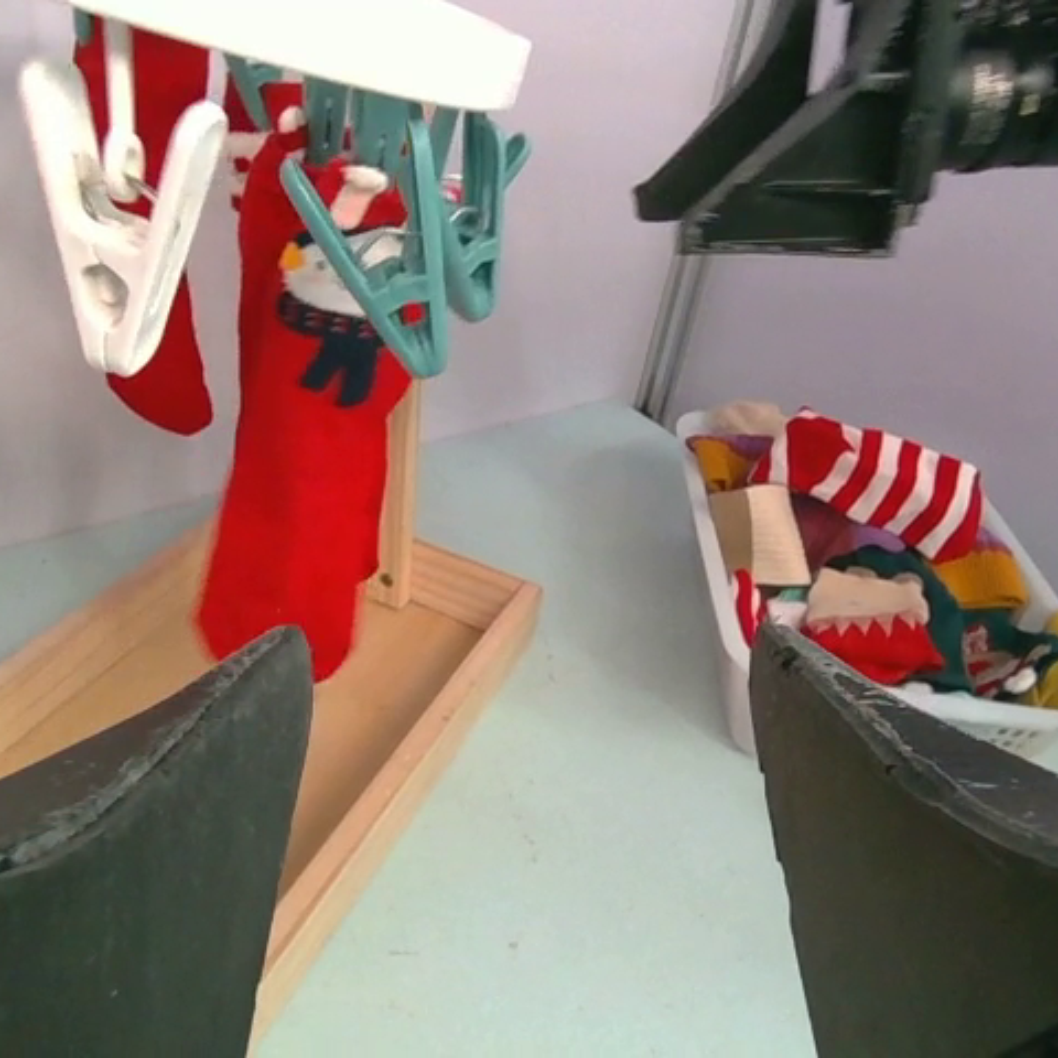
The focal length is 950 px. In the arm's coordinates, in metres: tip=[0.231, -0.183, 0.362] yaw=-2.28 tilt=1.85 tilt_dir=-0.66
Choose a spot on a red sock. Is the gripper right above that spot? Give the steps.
Red sock: at (325, 380)
Where the gripper would land: below the image
Offset right in the image ≈ -0.076 m
Offset up in the image ≈ 0.255 m
Image right, in the arm's axes = (cos(yaw), sin(yaw)) = (cos(-2.28), sin(-2.28)) = (-0.651, -0.759)
Image up, in the arm's axes = (-sin(yaw), cos(yaw)) = (0.759, -0.651)
Move = offset right · image right + offset up · image up = -0.076 · (-0.651, -0.759) + 0.255 · (0.759, -0.651) = (0.243, -0.108) m
New position = tip + move = (0.231, -0.183) + (0.243, -0.108) = (0.474, -0.291) m
Length of the move = √(0.243² + (-0.108)²) = 0.266 m
Lined up (within 0.02 m)? 0.266 ≥ 0.02, so no
